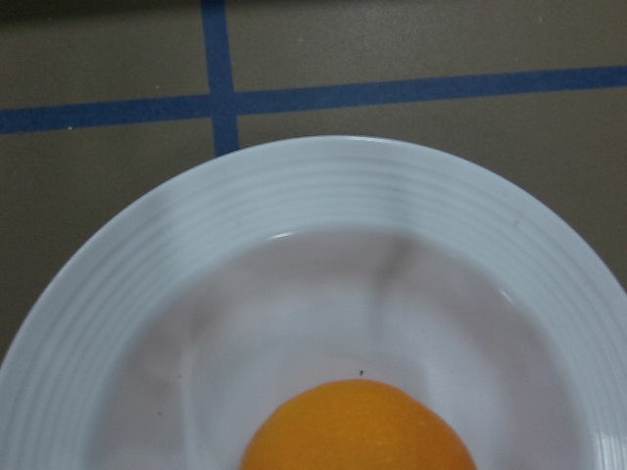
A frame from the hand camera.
deeper object, pixel <275, 420> vs pixel <25, 147> = pixel <25, 147>
farther object (pixel <349, 120> | pixel <186, 367>) = pixel <349, 120>
depth at pixel <129, 415> (cm) = 15.0
which farther pixel <146, 118> or pixel <546, 255> = pixel <146, 118>
